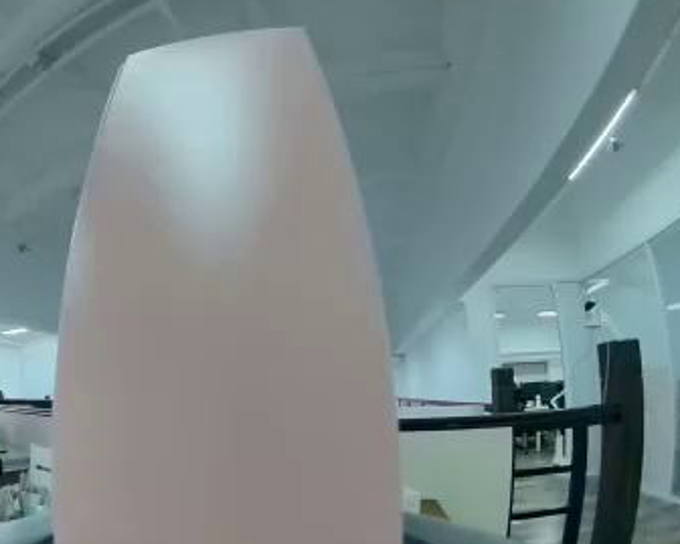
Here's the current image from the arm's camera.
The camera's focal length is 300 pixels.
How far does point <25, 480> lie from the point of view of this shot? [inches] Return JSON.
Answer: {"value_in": 28.4}
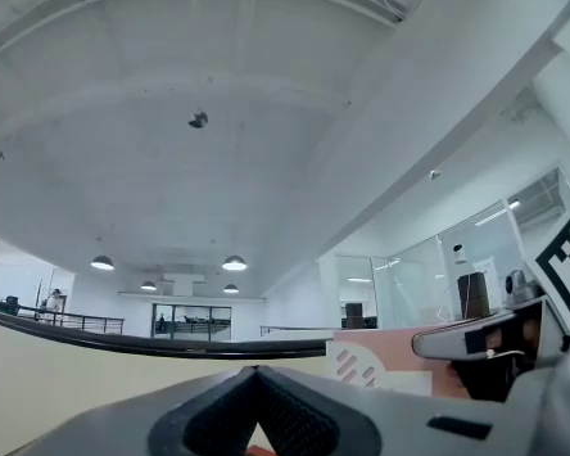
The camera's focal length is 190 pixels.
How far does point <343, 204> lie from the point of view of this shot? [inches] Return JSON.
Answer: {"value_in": 92.1}
